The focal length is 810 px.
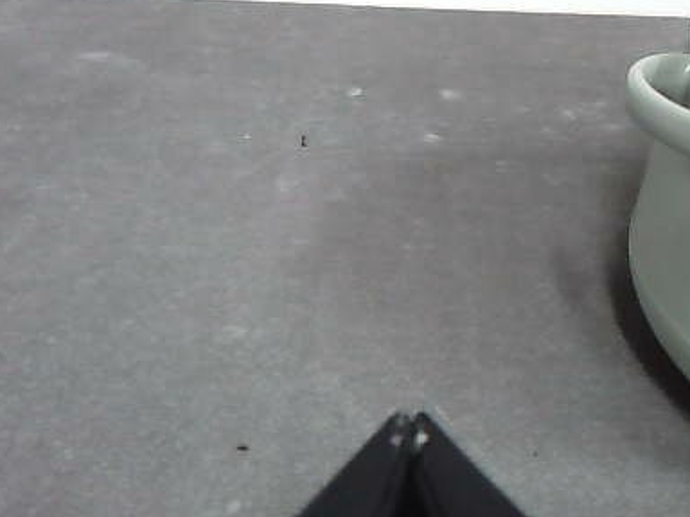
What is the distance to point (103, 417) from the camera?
293 mm

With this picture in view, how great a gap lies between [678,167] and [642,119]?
45 millimetres

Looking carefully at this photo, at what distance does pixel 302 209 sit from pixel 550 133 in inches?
7.06

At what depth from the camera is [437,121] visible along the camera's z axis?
0.51 metres

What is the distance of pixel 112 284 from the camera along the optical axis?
36.0cm

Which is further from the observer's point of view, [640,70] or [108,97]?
[108,97]

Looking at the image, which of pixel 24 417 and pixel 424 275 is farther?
pixel 424 275

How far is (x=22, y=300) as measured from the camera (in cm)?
35.0

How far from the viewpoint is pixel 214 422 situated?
29.0cm

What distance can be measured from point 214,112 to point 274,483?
30.5 centimetres

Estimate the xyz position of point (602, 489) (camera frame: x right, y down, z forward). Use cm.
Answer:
(8.5, 7.7, 26.4)

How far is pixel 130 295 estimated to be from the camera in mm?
354

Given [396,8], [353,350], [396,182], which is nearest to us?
[353,350]

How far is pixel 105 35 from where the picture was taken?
2.084 ft

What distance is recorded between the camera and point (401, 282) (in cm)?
36.3

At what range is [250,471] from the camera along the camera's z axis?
0.892 feet

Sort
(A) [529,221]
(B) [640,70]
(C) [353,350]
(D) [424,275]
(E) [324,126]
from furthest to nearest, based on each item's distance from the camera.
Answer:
(E) [324,126] > (A) [529,221] > (D) [424,275] > (C) [353,350] > (B) [640,70]

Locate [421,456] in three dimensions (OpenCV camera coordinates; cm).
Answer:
(1.1, 2.7, 11.2)

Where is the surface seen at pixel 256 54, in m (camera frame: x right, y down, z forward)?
(-0.064, -0.149, 0.608)

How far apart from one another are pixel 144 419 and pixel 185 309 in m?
0.06

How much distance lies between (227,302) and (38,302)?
7.6cm

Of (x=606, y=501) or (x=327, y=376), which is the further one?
(x=327, y=376)

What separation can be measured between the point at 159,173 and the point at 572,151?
0.24 metres
